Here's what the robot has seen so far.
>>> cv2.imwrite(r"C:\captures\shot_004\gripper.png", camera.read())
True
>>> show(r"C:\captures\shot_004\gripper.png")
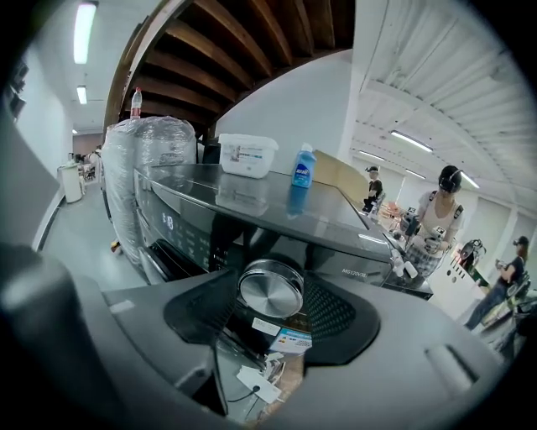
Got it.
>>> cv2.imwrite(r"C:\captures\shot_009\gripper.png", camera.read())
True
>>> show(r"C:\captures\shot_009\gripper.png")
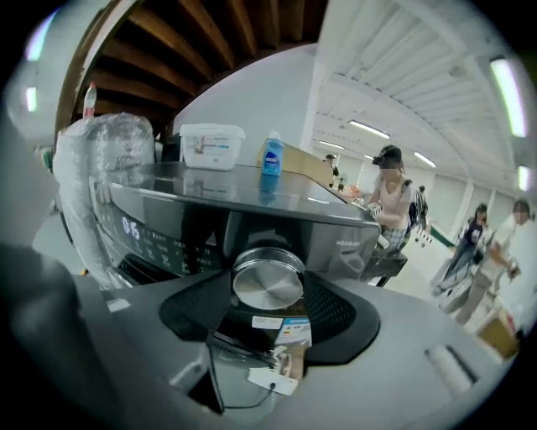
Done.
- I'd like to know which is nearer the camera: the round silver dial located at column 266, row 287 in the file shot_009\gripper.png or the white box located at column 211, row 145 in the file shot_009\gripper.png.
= round silver dial
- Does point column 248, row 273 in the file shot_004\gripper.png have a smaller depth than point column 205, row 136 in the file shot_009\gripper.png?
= Yes
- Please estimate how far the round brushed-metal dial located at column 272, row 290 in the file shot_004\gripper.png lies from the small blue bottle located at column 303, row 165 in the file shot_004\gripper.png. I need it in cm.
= 29
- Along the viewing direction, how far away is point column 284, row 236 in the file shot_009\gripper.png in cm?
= 10
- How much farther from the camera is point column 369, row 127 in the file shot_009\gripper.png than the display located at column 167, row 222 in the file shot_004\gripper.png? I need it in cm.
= 212
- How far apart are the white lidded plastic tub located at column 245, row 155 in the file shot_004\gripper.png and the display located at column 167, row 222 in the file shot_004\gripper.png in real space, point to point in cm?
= 24
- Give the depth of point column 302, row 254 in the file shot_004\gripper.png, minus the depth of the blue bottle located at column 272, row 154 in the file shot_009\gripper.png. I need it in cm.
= -20
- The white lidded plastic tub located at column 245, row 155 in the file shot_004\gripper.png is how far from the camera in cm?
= 31
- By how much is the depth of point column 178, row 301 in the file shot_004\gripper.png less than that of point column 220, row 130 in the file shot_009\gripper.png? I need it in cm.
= 21
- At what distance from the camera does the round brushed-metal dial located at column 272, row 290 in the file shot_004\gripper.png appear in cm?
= 10
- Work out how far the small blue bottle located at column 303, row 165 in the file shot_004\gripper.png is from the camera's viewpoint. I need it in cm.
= 31
